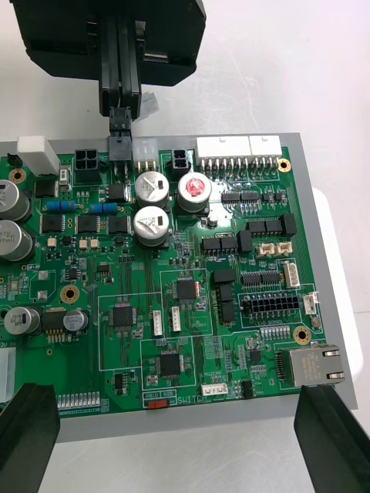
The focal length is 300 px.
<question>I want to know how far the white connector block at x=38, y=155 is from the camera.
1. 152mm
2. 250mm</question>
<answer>1</answer>
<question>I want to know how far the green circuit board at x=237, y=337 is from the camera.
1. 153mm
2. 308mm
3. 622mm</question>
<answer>1</answer>
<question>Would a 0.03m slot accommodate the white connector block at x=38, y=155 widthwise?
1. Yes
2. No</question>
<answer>1</answer>
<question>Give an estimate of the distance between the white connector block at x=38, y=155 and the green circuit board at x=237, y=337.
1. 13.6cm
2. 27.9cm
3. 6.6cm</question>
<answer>1</answer>
